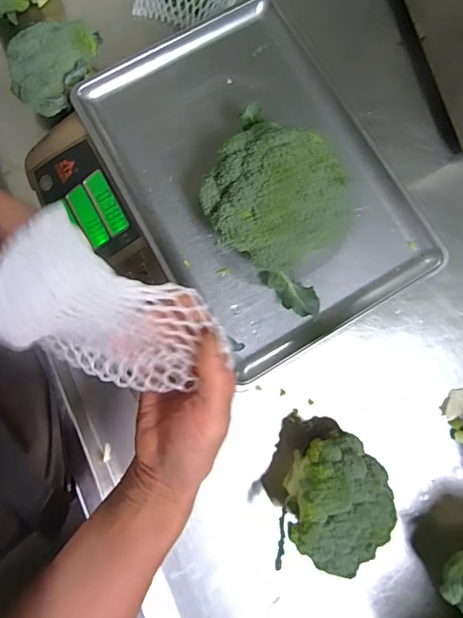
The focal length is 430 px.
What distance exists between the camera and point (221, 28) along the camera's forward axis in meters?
0.397

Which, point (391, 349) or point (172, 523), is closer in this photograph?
point (172, 523)

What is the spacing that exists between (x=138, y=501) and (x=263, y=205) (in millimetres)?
231

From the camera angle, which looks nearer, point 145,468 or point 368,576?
point 145,468

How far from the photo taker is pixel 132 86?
1.292ft

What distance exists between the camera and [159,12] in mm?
488

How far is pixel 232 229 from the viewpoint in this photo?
0.349 metres

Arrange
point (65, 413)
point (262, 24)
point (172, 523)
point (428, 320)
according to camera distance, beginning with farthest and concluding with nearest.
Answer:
1. point (428, 320)
2. point (65, 413)
3. point (262, 24)
4. point (172, 523)

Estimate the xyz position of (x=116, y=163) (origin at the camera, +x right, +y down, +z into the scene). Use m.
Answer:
(-0.117, -0.153, 0.403)

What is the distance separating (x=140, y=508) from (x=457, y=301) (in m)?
0.428

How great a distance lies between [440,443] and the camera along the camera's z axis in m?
0.565

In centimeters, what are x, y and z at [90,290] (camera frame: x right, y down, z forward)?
(-8.6, -1.7, 25.6)

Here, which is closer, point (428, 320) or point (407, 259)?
point (407, 259)

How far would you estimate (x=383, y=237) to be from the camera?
437mm

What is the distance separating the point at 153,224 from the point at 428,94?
0.419 meters

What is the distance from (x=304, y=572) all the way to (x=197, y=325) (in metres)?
0.383

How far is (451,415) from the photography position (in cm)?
56.0

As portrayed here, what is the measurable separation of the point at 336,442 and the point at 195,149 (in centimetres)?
33.1

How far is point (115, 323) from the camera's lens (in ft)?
0.940

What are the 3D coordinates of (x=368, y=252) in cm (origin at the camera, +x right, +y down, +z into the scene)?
(13.2, -6.7, 43.5)

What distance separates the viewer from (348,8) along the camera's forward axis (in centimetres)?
59.7

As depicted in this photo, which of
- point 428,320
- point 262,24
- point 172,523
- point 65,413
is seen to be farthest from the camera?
point 428,320

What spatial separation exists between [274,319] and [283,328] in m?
0.012
